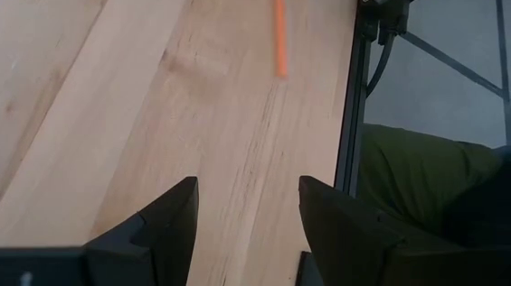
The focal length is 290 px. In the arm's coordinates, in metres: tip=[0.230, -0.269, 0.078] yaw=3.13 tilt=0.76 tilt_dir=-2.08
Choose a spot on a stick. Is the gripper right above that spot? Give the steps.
Stick: pixel (279, 30)
Going straight down, the gripper lands at: (187, 208)
Offset right in the image ~ 0.071 m
Offset up in the image ~ 0.146 m
Image right, in the arm's axes = (cos(yaw), sin(yaw)) = (cos(3.13), sin(3.13)) = (-1.000, 0.012)
Image up, in the arm's axes = (-sin(yaw), cos(yaw)) = (-0.012, -1.000)
Move = offset right * image right + offset up * image up = 0.071 * (-1.000, 0.012) + 0.146 * (-0.012, -1.000) = (-0.073, -0.145) m
Goal = tip + move = (0.230, -0.269) + (-0.073, -0.145) = (0.157, -0.414) m
Length of the move = sqrt((-0.073)**2 + (-0.145)**2) = 0.162 m
Lined up (within 0.02 m)? 0.162 >= 0.02, so no
